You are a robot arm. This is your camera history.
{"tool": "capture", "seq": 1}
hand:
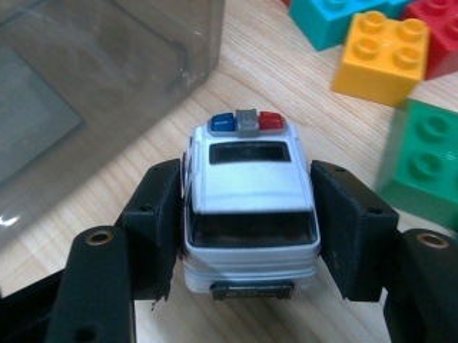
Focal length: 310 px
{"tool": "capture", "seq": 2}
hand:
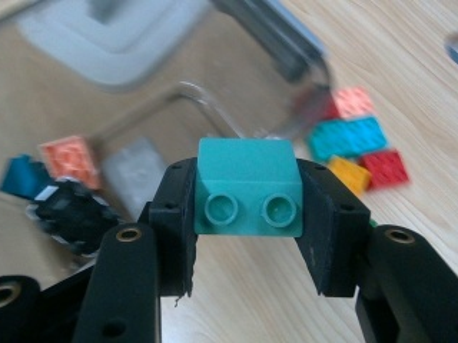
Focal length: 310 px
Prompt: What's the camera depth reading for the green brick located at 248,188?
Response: 9.6 centimeters

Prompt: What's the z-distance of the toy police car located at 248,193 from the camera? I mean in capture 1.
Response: 8.0 centimeters

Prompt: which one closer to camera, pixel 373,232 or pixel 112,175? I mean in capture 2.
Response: pixel 373,232

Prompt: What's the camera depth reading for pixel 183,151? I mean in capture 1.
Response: 13.4 centimeters

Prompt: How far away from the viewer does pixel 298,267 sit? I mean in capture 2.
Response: 26.1 centimeters

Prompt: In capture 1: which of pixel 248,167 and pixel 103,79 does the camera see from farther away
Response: pixel 103,79

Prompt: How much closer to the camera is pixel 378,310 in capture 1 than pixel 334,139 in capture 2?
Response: 17.2 centimeters

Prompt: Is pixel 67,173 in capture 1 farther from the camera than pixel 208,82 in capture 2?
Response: no

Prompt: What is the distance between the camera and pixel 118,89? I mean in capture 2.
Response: 30.9 centimeters

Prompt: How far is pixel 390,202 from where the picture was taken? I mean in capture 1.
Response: 12.0 centimeters

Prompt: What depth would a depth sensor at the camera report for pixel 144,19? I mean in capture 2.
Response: 33.9 centimeters

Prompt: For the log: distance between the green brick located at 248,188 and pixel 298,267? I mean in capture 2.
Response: 18.8 centimeters

